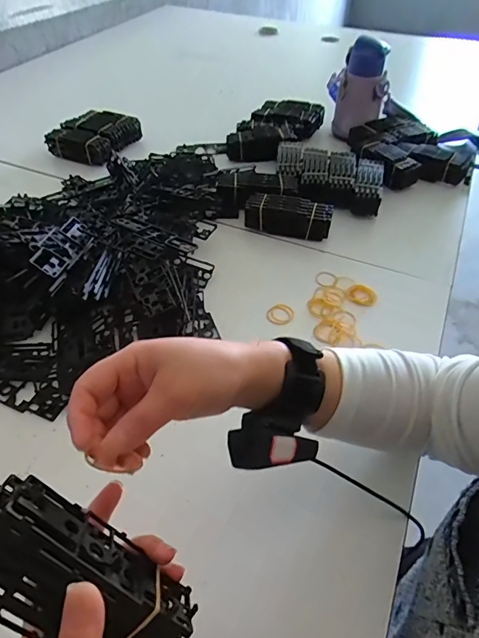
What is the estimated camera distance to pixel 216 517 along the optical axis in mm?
389

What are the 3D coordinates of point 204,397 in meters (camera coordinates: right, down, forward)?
(-0.022, 0.048, 0.254)

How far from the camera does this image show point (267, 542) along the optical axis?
0.38 metres

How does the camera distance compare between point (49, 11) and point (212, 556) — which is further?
point (49, 11)

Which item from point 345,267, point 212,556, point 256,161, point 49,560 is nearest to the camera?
point 49,560

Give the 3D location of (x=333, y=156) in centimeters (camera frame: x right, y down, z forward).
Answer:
(16.8, -29.0, 73.7)

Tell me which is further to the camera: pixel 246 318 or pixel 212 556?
pixel 246 318

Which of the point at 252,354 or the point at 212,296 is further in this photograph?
the point at 212,296

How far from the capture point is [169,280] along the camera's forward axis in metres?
0.50

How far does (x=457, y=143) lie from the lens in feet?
2.84

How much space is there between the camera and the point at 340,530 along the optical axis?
0.38m

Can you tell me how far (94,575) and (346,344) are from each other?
363mm

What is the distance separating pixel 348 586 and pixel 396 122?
0.83m

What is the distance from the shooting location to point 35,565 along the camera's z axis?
0.20m

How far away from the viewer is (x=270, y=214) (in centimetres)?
62.2

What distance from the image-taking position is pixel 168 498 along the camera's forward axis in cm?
38.9

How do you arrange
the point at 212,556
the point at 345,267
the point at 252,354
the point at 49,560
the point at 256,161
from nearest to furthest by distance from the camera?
the point at 49,560 < the point at 252,354 < the point at 212,556 < the point at 345,267 < the point at 256,161

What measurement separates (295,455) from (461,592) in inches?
4.92

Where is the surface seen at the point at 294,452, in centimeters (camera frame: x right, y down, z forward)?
(4.1, 9.9, 30.6)

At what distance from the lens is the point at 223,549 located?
14.92 inches

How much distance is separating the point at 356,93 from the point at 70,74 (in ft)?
3.14

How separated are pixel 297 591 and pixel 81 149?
0.77 metres

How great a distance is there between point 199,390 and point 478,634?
0.658 feet
